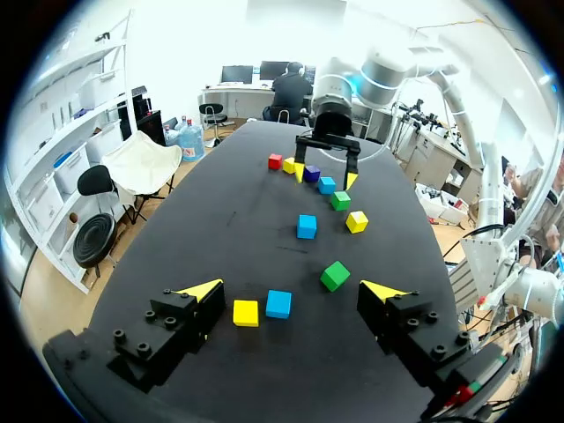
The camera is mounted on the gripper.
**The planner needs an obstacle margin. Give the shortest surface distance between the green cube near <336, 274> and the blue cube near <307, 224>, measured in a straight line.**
67 mm

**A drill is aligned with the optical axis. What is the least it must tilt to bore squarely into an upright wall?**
44 deg

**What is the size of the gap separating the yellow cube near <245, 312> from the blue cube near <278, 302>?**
11 mm

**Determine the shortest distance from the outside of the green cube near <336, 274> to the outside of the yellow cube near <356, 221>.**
98 mm

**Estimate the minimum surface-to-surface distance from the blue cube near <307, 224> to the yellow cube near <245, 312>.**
144 mm

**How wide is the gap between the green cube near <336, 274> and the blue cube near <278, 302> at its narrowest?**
60 mm

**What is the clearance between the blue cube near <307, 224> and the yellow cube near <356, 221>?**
73 mm

